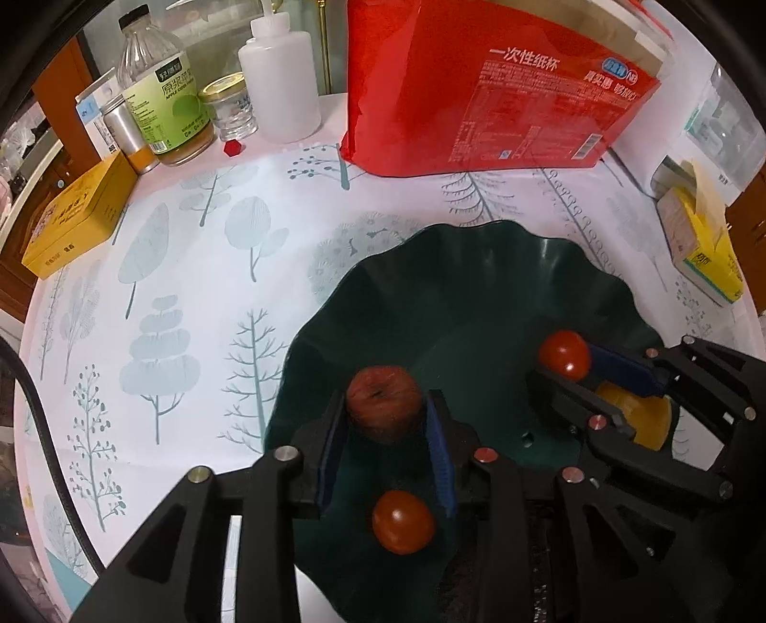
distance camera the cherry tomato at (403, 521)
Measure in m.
0.099 m
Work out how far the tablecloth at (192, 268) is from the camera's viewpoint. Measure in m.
0.174 m
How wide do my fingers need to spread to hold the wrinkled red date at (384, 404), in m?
0.031 m
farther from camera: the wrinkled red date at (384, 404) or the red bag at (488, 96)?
the red bag
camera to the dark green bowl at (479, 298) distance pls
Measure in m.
0.158 m
